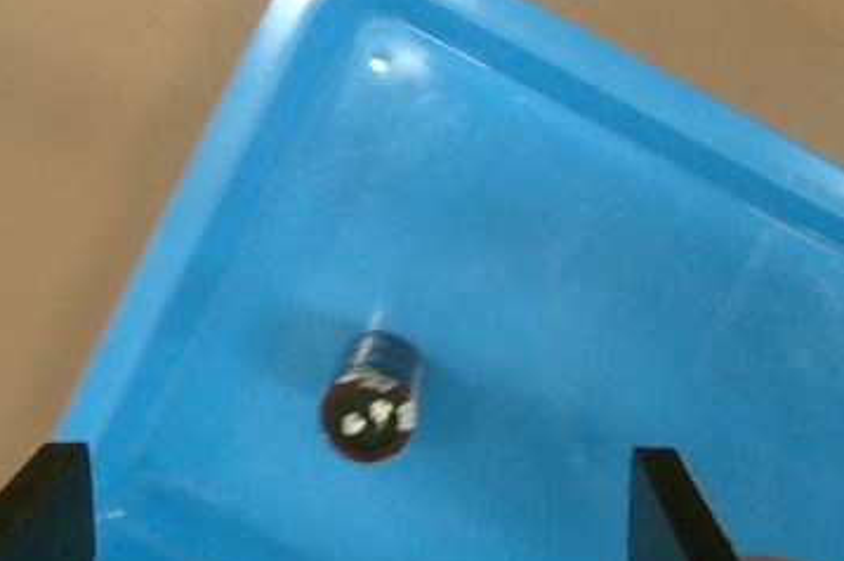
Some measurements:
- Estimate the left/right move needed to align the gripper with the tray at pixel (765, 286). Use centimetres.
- 13.3 centimetres right
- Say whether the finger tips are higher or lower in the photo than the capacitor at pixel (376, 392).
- lower
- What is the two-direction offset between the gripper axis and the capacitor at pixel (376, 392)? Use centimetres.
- 0.3 centimetres left, 2.3 centimetres down
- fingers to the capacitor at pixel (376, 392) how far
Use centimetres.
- 12.0 centimetres
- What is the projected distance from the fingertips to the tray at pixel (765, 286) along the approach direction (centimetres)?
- 15.9 centimetres
